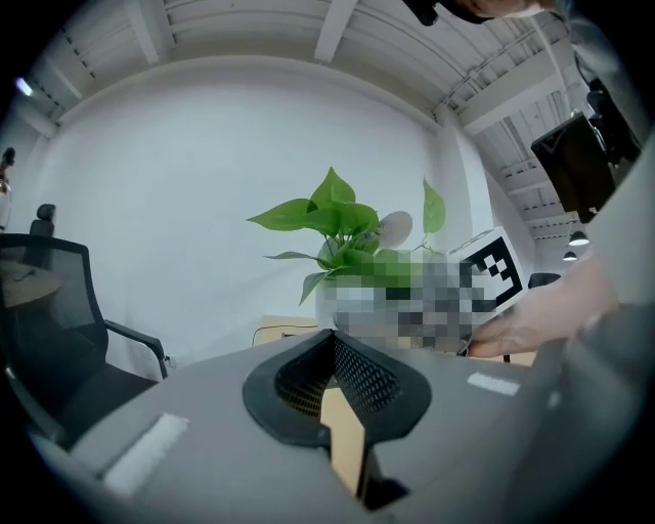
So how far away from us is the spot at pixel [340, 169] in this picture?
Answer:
About 84.9cm from the camera.
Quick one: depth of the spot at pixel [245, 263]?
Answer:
Approximately 69.0cm.
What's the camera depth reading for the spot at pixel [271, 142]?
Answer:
Maybe 72.9cm.
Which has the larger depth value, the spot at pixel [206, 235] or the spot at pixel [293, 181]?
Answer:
My answer is the spot at pixel [293, 181].
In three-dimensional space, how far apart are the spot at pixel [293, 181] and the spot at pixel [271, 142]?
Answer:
My estimate is 28.5cm.
